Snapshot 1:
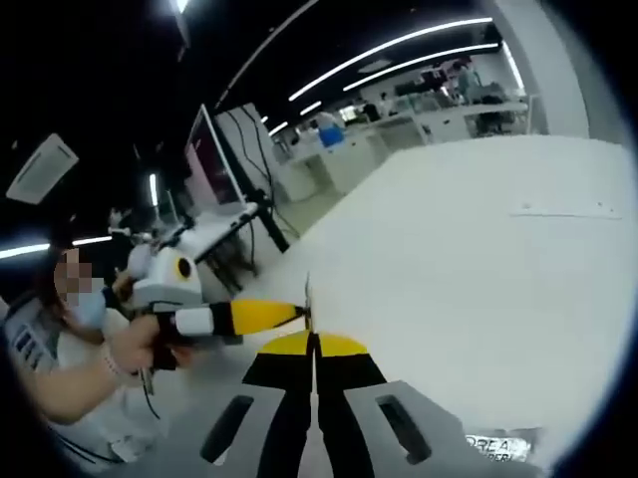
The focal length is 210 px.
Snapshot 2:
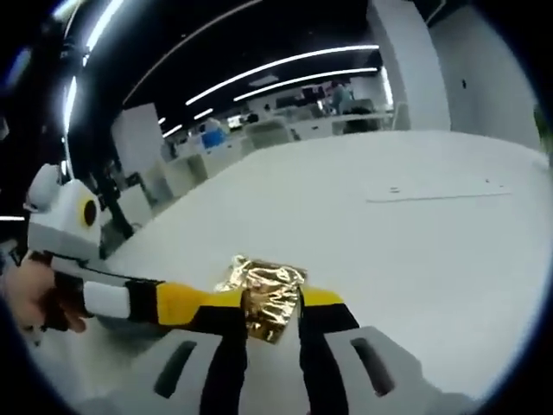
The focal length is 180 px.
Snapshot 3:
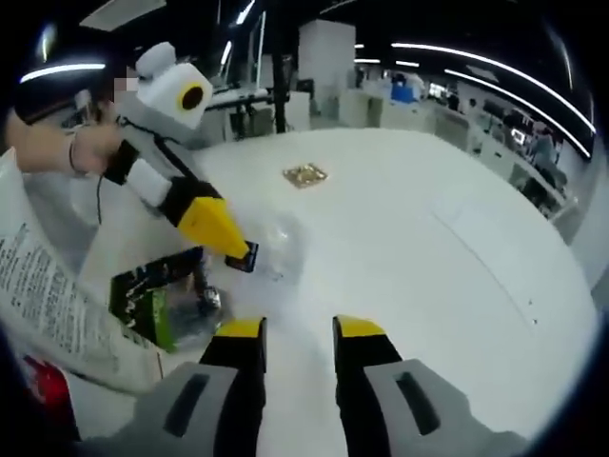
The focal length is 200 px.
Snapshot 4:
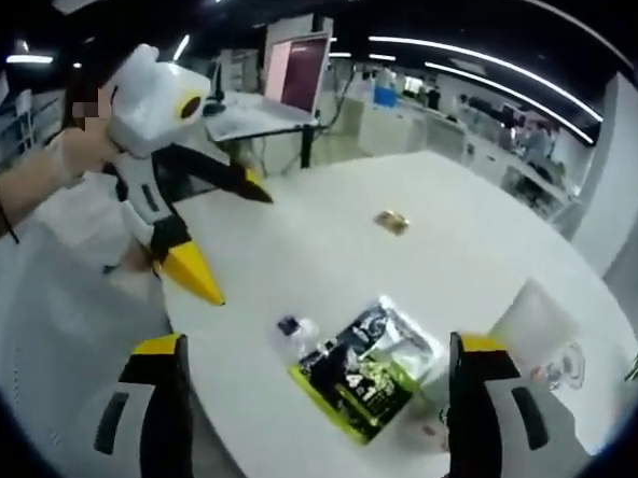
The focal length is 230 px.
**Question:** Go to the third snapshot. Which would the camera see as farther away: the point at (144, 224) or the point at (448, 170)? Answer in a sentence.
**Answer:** Between the point at (144, 224) and the point at (448, 170), the one lying at greater depth is the point at (448, 170).

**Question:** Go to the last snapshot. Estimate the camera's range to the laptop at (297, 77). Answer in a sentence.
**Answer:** The camera is separated from the laptop at (297, 77) by 500 mm.

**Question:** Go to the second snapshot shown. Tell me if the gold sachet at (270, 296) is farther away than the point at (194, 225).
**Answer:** No

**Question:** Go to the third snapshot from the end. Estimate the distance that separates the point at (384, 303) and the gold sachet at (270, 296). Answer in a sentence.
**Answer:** The actual distance between the point at (384, 303) and the gold sachet at (270, 296) is close to 83 mm.

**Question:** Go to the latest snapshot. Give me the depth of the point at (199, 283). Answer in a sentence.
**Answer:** The estimated depth of the point at (199, 283) from the camera is 128 mm.

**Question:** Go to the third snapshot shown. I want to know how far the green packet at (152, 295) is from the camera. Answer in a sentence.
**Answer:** The green packet at (152, 295) appears at a camera distance of 159 mm.

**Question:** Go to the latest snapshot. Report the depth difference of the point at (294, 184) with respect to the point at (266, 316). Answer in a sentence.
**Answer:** Relative to the camera, the point at (294, 184) is deeper than the point at (266, 316) by 265 mm.

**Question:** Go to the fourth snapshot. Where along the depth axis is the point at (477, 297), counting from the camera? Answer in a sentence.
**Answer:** The photo places the point at (477, 297) at a depth of 307 mm.

